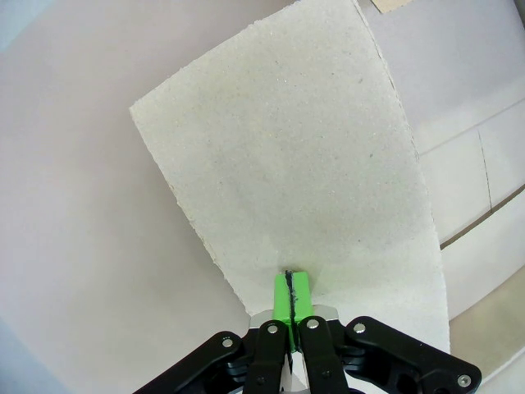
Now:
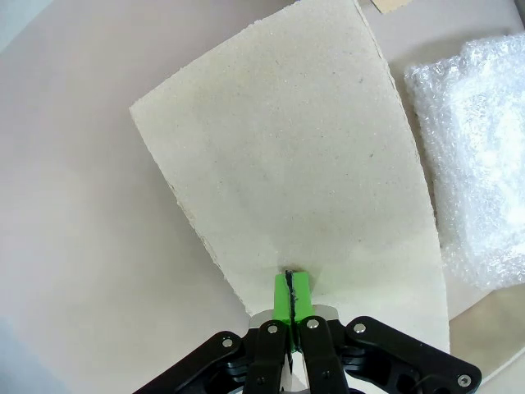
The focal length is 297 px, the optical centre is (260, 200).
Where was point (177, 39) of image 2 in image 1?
[176, 39]
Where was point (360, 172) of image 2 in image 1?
[361, 173]
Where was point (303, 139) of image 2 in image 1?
[304, 139]
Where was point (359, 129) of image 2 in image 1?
[360, 129]
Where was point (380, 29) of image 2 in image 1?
[380, 29]
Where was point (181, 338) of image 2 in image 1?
[182, 339]
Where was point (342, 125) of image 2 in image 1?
[343, 125]
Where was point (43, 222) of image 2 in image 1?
[43, 223]
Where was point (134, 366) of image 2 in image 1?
[135, 367]
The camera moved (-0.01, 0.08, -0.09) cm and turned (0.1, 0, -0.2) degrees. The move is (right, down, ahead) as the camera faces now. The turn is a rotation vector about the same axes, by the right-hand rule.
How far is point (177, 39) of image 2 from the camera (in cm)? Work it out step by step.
Same point in image 1: (176, 39)
Lens distortion: too large to triangulate
Estimated depth: about 18.3 cm
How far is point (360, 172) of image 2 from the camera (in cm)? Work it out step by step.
Same point in image 1: (361, 173)
Lens distortion: small
Without the rotation = (361, 173) rotated by (-0.1, 0, 0.2) degrees = (361, 174)
Shift in y = 174 - 172 = 2 px, too small to triangulate
Estimated depth: about 12.3 cm
